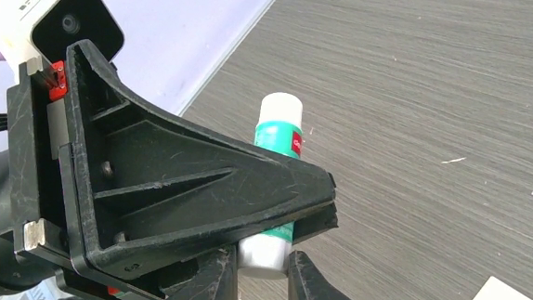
Q: For alignment with the small white cap seen at (282, 106), what lateral step should the arm take?
A: 0.8 cm right
Q: Work out how far the small white cap seen at (282, 106) is from the camera's viewpoint.
A: approximately 16.3 cm
Q: Camera distance of the glue stick seen at (263, 248)?
A: approximately 13.7 cm
